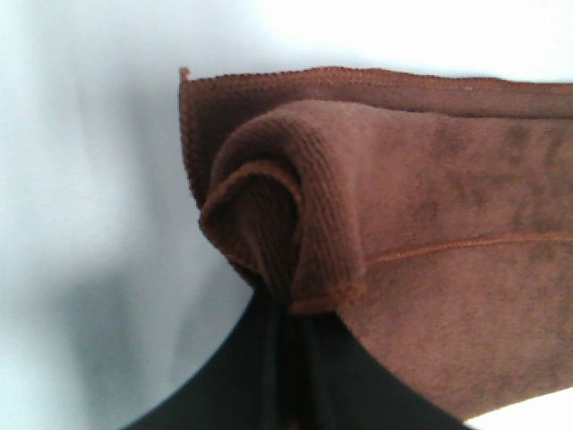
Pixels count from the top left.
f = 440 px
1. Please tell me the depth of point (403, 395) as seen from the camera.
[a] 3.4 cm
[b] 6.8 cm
[b] 6.8 cm
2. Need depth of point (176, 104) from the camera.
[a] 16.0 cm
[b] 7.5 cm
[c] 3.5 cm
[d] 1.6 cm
[a] 16.0 cm
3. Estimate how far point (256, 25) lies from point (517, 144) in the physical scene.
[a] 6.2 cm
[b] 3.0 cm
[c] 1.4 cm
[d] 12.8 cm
[d] 12.8 cm
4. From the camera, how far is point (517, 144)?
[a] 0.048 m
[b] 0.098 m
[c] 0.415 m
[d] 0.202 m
[d] 0.202 m
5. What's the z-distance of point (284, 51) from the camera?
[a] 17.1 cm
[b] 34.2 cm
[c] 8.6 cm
[a] 17.1 cm
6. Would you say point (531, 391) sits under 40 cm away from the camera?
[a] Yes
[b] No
[a] Yes
